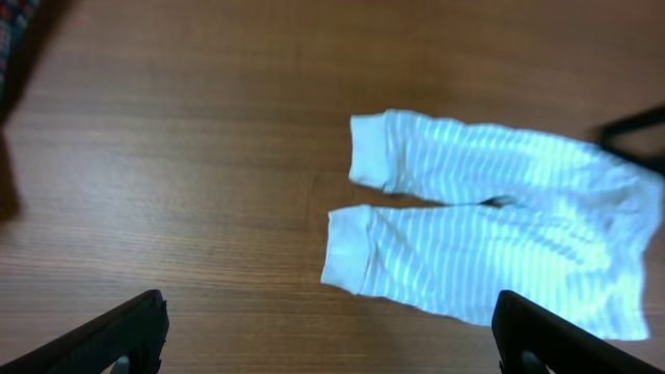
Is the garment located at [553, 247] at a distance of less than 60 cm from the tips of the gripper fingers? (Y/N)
Y
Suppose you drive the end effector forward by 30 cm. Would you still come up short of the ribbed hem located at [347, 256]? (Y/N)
N
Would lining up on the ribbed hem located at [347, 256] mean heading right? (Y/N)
Y
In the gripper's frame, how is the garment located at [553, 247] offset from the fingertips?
right 20.9 cm, then down 11.8 cm, then forward 19.0 cm
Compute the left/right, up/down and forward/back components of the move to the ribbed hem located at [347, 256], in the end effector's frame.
right 1.3 cm, then down 10.7 cm, then forward 16.2 cm
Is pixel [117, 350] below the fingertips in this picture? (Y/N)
Y
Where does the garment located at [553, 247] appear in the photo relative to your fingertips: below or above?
above
